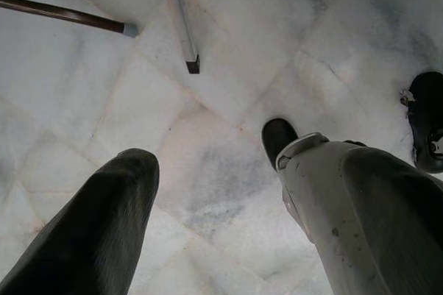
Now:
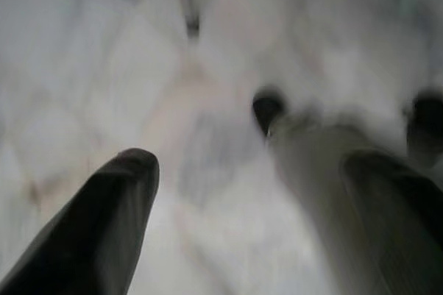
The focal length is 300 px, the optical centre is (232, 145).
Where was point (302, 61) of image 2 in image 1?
[302, 93]
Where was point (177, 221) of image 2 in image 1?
[188, 252]
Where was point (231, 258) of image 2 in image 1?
[242, 286]
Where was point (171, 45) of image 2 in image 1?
[173, 83]
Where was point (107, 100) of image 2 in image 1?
[113, 139]
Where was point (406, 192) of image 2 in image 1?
on the gripper
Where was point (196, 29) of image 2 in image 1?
[196, 67]
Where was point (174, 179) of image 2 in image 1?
[183, 213]
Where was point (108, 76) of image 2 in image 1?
[112, 116]
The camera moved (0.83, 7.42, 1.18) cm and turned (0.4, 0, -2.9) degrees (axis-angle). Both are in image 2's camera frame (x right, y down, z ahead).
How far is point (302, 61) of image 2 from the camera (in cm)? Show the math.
Same point in image 1: (302, 93)
Lens distortion: small
With the camera's turn undone = (302, 93) rotated by (-0.4, 0, 2.9) degrees = (304, 99)
Shift in y = 99 - 61 = 38 px
Pixels from centre = 99 - 145 = -46 px
Depth = (focal length · move down - pixels from centre · move ahead) / shift = (300 · 7.42 - (-46) · 1.18) / 38 = (2226 - (-54.28)) / 38 = 2280.28 / 38 = 60.0 cm
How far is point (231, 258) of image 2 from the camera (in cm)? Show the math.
Same point in image 1: (242, 286)
Lens distortion: small
With the camera's turn undone = (242, 286) rotated by (-0.4, 0, 2.9) degrees = (235, 289)
Shift in y = 289 - 258 = 31 px
Pixels from centre = 289 - 145 = 144 px
Depth = (focal length · move down - pixels from centre · move ahead) / shift = (300 · 7.42 - 144 · 1.18) / 31 = (2226 - 169.92) / 31 = 2056.08 / 31 = 66.3 cm
